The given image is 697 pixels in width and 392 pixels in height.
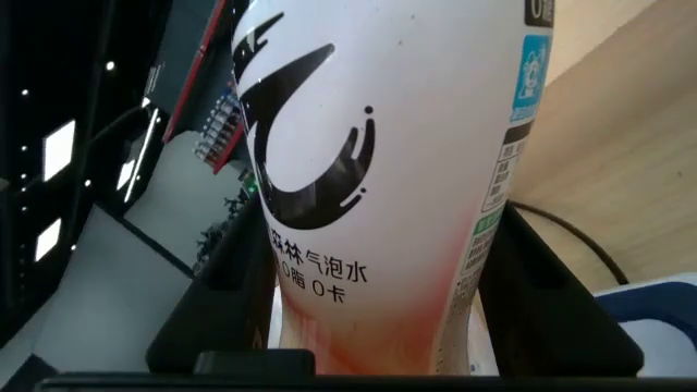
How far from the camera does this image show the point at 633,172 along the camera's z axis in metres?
0.26

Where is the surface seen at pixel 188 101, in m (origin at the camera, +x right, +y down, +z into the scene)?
(-0.983, -0.586, 2.208)

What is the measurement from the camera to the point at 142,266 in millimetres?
589

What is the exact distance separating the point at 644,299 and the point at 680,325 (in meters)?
0.02

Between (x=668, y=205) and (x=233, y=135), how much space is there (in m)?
2.27

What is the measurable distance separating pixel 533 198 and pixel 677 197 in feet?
0.36

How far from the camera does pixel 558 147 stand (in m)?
0.34

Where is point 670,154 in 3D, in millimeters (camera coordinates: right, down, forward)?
(219, -29, 240)

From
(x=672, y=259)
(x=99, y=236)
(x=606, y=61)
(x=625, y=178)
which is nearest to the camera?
(x=672, y=259)

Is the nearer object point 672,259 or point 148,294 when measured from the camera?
point 672,259

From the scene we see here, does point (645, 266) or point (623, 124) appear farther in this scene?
point (623, 124)

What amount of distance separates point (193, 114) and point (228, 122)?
0.965 feet

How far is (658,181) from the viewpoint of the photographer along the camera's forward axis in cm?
23.6

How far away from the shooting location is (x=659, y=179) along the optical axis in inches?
9.29

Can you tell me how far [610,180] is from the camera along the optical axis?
0.877 feet

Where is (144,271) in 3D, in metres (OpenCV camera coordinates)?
(-0.339, 0.127, 0.594)

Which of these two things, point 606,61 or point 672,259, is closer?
point 672,259

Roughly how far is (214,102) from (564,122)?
2.22 m

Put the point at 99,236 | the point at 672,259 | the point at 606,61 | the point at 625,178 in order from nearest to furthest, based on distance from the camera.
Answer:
the point at 672,259 < the point at 625,178 < the point at 606,61 < the point at 99,236

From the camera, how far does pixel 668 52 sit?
0.949 feet

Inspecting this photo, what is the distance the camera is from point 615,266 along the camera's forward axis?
0.22 metres

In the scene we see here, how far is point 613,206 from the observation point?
0.828 ft

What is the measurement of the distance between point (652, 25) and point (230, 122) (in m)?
2.17
